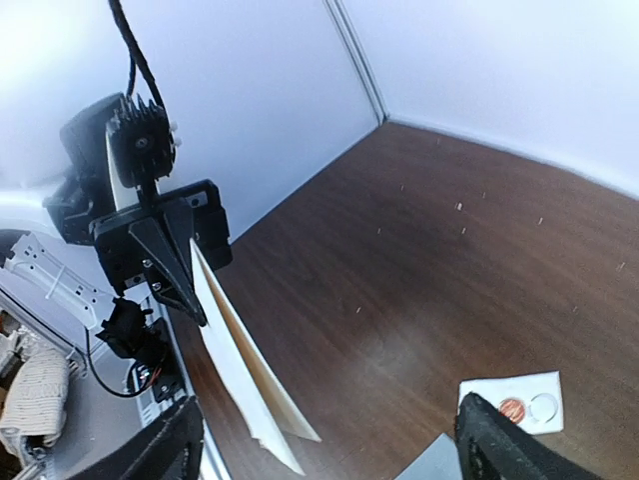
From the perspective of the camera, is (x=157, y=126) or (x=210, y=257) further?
(x=210, y=257)

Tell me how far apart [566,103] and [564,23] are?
0.445ft

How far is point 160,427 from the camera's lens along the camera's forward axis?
0.232 feet

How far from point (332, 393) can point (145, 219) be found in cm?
31.6

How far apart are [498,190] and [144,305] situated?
0.784 meters

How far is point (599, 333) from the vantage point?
0.293 meters

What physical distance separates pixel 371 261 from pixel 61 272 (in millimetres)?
496

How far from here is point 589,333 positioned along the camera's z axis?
300 mm

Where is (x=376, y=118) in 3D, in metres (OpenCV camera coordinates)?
(0.143, -0.324, 0.879)

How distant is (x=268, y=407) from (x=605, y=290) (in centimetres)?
42.1

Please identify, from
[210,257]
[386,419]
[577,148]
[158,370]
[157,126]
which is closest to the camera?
[157,126]

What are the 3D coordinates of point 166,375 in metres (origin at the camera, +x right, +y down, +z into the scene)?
(-0.282, 0.245, 0.526)

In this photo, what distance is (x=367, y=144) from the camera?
0.781 meters

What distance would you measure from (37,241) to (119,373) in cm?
34.3

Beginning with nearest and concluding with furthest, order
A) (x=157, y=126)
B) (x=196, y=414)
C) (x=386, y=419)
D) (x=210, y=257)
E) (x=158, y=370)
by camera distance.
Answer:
(x=196, y=414) < (x=157, y=126) < (x=210, y=257) < (x=386, y=419) < (x=158, y=370)

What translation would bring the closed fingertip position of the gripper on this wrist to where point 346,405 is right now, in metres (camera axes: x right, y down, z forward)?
(0.026, 0.151, 0.289)

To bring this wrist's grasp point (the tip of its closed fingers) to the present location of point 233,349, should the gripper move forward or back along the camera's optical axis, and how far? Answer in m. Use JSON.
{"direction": "forward", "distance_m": 0.056}

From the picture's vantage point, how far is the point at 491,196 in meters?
0.512

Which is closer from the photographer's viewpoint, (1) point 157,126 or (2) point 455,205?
(1) point 157,126

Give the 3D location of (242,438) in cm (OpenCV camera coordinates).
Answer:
(-11.3, 27.4, 39.9)

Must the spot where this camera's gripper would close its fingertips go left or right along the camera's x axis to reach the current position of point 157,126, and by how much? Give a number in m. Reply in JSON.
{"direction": "left", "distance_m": 0.094}

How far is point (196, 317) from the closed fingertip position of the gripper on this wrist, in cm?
11.4

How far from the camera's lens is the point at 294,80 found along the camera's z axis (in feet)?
2.367

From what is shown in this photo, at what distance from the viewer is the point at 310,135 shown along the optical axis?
802mm

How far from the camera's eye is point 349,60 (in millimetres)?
776

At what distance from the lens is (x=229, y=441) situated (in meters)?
0.402

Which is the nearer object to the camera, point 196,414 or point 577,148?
point 196,414
